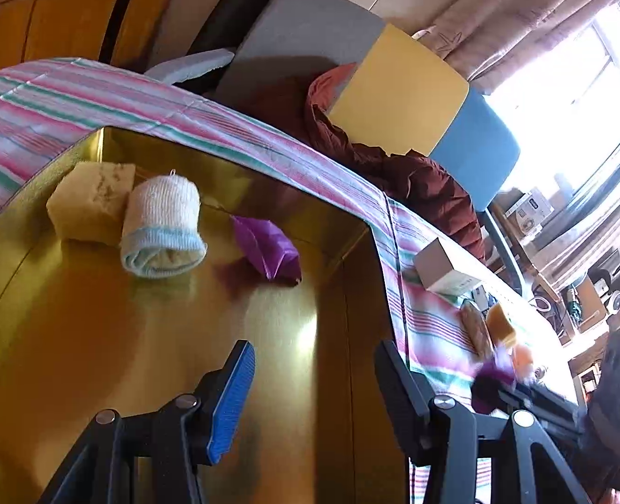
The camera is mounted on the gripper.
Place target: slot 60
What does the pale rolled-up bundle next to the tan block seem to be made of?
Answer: It seems to be made of a soft knitted fabric.
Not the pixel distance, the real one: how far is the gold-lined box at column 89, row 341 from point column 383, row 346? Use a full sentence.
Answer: The distance from the gold-lined box at column 89, row 341 to point column 383, row 346 is 6.6 inches.
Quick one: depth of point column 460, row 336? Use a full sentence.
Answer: Judging by eye, point column 460, row 336 is 12.6 inches from the camera.
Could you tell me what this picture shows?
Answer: A black gripper with blue-padded fingers is over an open container with a shiny gold interior holding a tan block, a pale rolled bundle and a purple object, with chairs and a bright window behind.
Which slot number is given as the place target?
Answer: The place target is slot 60.
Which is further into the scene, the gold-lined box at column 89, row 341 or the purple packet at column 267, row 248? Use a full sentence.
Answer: Looking at the gold-lined box at column 89, row 341 and the purple packet at column 267, row 248, the one further back is the purple packet.
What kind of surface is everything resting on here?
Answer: It is a table covered with a striped, multicoloured cloth.
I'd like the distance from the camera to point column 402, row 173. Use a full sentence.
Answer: Relative to the camera, point column 402, row 173 sits at a depth of 25.1 inches.
